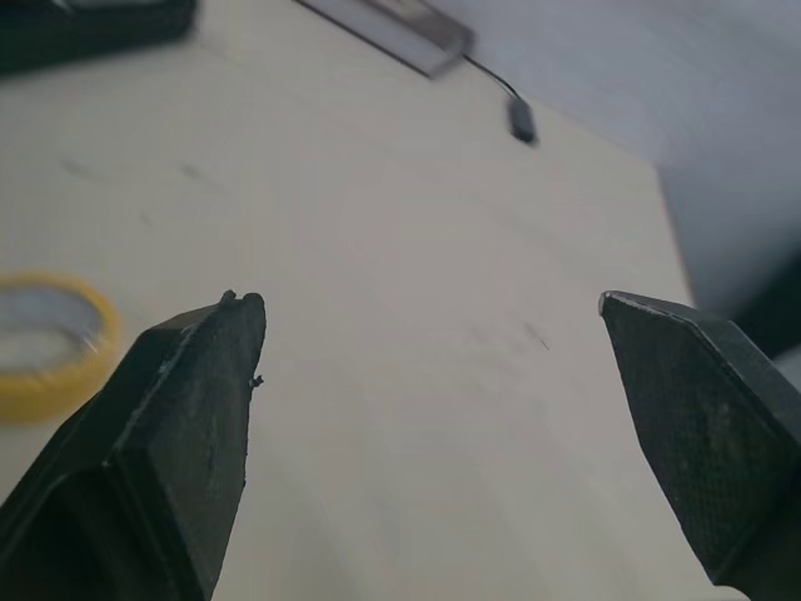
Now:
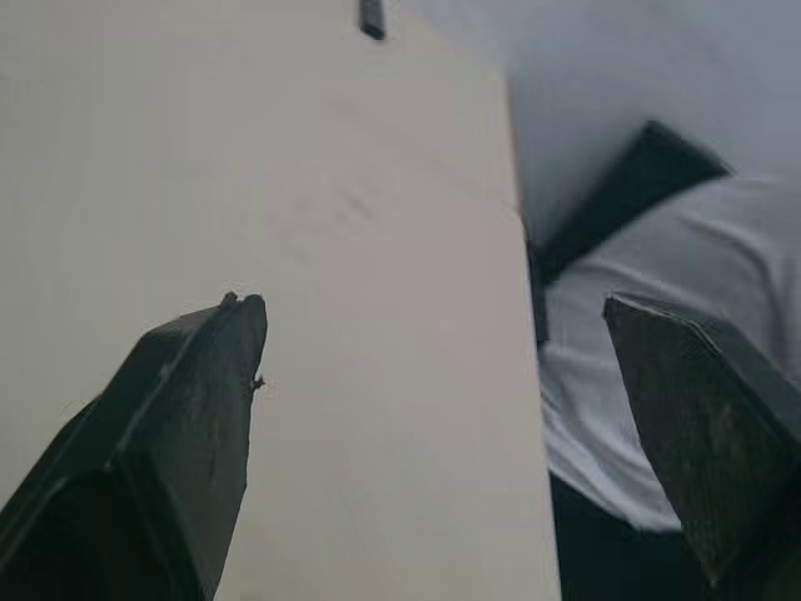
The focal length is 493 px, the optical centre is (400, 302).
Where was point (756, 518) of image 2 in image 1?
on the gripper
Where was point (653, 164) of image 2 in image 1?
out of view
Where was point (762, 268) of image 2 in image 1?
out of view
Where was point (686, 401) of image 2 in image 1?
on the gripper
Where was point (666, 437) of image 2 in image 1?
on the gripper
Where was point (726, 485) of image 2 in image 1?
on the gripper
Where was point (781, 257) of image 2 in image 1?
out of view
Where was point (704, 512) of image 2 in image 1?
on the gripper
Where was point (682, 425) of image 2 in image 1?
on the gripper
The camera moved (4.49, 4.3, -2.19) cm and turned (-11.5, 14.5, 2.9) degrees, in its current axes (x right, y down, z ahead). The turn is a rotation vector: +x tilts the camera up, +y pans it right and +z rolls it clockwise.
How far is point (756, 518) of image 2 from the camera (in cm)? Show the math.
Same point in image 1: it moves with the camera, so can't triangulate
Depth ≈ 6.0 cm
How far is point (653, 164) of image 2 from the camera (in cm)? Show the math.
Same point in image 1: out of view, so can't triangulate
Depth ≈ 75.9 cm
